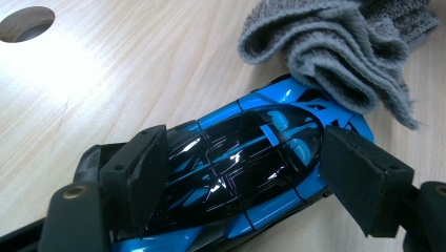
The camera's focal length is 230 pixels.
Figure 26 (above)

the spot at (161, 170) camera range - 8.2 centimetres
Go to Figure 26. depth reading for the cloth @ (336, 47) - 10.7 centimetres
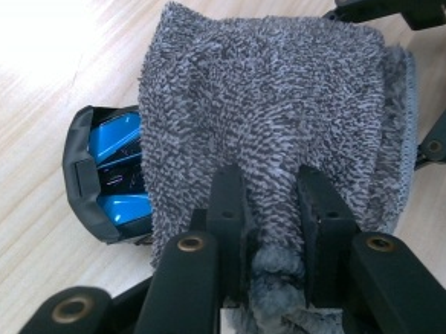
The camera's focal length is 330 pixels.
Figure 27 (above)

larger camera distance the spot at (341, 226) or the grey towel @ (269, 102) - The grey towel @ (269, 102)
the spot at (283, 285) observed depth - 8.4 centimetres
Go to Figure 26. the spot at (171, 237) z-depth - 8.2 centimetres
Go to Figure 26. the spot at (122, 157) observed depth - 6.9 centimetres
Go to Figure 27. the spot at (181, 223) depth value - 12.1 centimetres
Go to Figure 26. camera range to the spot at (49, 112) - 15.8 centimetres
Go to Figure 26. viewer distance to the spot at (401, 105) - 11.7 centimetres
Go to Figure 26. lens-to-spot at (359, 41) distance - 10.9 centimetres
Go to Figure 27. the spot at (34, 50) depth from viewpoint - 21.9 centimetres
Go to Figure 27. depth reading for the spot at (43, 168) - 18.6 centimetres
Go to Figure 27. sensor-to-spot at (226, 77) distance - 13.0 centimetres
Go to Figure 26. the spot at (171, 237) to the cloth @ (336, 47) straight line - 10.8 centimetres
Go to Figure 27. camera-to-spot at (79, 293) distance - 6.2 centimetres
